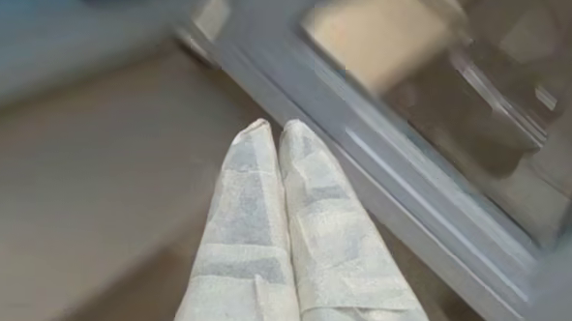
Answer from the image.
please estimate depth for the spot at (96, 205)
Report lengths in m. 0.427
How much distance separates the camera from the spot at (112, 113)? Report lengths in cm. 48.8
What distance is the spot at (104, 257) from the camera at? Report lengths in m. 0.404
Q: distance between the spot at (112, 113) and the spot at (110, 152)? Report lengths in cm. 4.1
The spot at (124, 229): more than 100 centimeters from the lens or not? no
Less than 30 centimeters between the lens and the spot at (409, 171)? no
